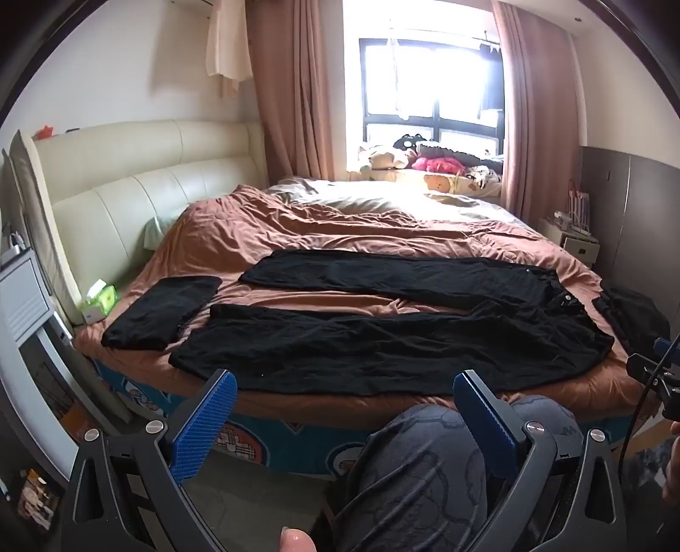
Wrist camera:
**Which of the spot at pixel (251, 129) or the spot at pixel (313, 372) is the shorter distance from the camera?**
the spot at pixel (313, 372)

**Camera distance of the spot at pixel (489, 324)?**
45.4 centimetres

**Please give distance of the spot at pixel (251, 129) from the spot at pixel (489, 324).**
192.3 centimetres

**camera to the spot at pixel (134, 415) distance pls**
65.6 centimetres

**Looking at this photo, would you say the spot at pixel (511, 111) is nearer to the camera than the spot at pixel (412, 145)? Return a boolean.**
true

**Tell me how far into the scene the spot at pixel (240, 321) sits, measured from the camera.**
51.0 centimetres

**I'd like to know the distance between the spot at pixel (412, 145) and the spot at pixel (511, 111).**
105.5 centimetres

